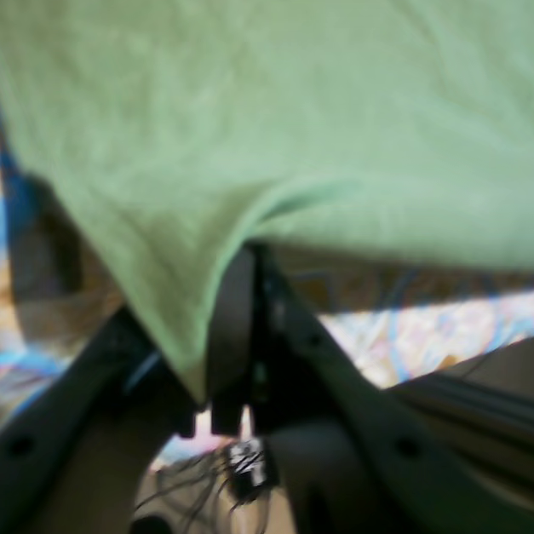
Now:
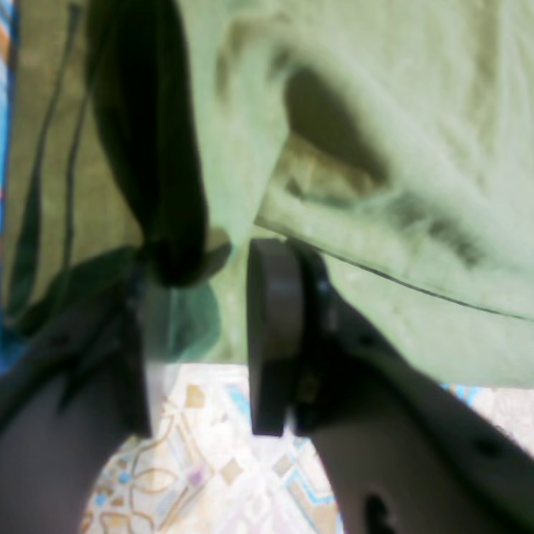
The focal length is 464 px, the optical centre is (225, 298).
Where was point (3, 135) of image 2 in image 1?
out of view
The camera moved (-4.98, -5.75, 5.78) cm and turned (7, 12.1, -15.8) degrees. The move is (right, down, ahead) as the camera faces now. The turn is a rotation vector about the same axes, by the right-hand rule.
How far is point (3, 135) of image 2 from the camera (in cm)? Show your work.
Same point in image 1: out of view, so can't triangulate
Depth ≈ 11.4 cm
